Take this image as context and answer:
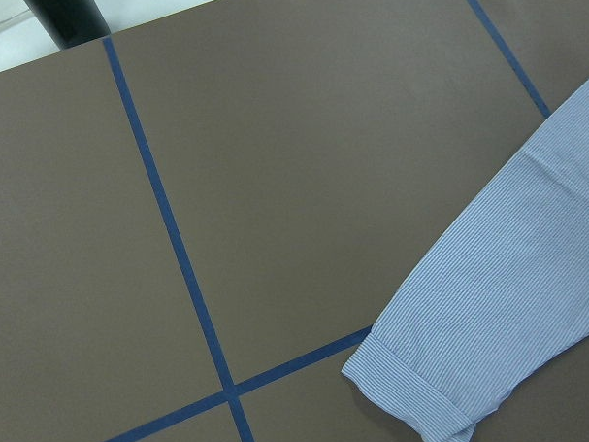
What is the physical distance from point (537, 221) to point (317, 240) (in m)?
0.213

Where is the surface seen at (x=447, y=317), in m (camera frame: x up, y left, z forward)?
(-0.087, -0.138, 0.408)

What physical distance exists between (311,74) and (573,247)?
312 mm

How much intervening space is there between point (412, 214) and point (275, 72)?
210 mm

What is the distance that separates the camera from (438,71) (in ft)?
1.603

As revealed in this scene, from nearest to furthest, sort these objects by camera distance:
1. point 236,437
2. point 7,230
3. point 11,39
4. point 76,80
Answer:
point 236,437, point 7,230, point 76,80, point 11,39

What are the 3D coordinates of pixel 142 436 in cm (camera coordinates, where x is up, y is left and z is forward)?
(-18.3, 12.9, 38.0)

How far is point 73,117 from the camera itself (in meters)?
0.469

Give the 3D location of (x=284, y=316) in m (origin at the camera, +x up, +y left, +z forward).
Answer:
(-0.087, 0.009, 0.411)

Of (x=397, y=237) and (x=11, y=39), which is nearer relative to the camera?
(x=397, y=237)

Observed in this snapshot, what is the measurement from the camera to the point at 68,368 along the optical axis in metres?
0.396

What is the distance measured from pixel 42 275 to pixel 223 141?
215 mm

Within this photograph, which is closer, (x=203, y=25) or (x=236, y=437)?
(x=236, y=437)

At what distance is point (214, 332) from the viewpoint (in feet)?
1.332

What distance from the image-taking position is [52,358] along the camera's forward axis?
0.398 meters

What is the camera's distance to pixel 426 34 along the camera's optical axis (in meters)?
0.502

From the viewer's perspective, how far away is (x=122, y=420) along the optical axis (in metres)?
0.383

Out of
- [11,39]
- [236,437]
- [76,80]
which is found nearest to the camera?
[236,437]

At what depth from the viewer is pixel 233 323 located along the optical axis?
408mm

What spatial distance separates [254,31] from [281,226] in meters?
0.228

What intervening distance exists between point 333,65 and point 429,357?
312 mm

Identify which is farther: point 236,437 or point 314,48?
point 314,48

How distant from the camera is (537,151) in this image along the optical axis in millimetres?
459
